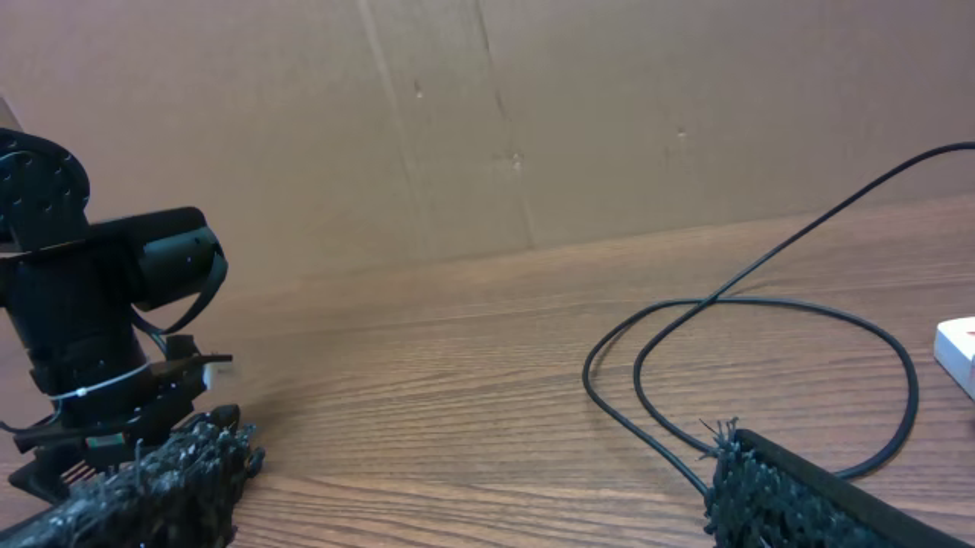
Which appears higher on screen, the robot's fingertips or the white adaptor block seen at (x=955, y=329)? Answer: the white adaptor block seen at (x=955, y=329)
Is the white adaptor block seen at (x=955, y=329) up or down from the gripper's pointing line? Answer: down
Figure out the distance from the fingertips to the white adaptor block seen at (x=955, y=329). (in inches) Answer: approx. 13.8 inches
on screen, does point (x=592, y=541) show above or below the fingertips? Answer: below
